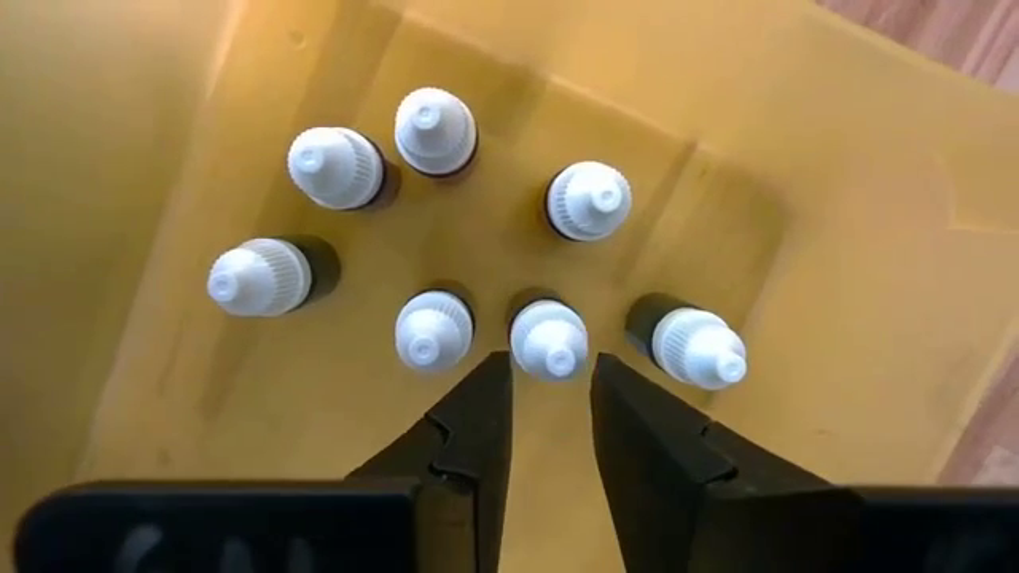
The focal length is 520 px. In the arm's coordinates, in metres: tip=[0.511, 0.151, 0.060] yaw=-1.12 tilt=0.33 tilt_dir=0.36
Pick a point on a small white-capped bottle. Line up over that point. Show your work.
Small white-capped bottle: pixel (437, 128)
Where the gripper would land: (561, 381)
Gap right in the image ~ -0.025 m
Gap up in the image ~ 0.051 m
Image right, in the arm's axes = (cos(yaw), sin(yaw)) = (cos(-1.12), sin(-1.12)) = (0.436, -0.900)
Image up, in the arm's axes = (-sin(yaw), cos(yaw)) = (0.900, 0.436)
Move = gap right * image right + gap up * image up = -0.025 * (0.436, -0.900) + 0.051 * (0.900, 0.436) = (0.035, 0.045) m
Goal = tip + move = (0.511, 0.151) + (0.035, 0.045) = (0.546, 0.196) m
Length of the move = sqrt(0.035**2 + 0.045**2) = 0.057 m
Lined up to begin with (within 0.02 m)? 0.057 >= 0.02, so no
